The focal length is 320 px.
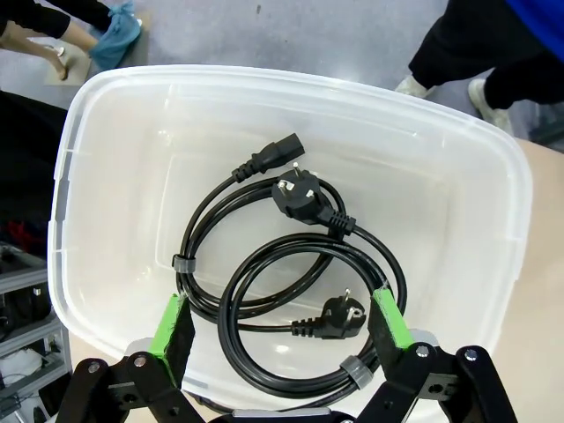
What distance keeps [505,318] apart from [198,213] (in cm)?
32.5

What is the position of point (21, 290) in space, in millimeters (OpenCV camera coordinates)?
(-1254, 353, 1149)

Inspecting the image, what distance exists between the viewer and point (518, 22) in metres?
0.321

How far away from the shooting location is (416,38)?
107.0cm

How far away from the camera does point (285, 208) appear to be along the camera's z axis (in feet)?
0.779

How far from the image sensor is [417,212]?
0.860 feet

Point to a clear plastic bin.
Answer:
(291,84)

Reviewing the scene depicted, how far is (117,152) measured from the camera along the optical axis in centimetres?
25.7

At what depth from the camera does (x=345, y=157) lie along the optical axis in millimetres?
265

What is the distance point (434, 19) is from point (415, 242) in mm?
1271

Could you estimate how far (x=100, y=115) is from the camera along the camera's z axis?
0.715 feet

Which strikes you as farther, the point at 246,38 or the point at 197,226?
the point at 246,38

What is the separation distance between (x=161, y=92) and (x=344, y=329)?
0.234m

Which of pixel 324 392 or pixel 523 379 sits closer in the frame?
pixel 324 392

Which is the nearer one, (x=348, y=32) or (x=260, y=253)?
(x=260, y=253)

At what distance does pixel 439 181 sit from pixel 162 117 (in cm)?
25.5

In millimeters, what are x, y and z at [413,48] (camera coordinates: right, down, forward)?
(529, -672, 1075)

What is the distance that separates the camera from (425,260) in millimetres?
263
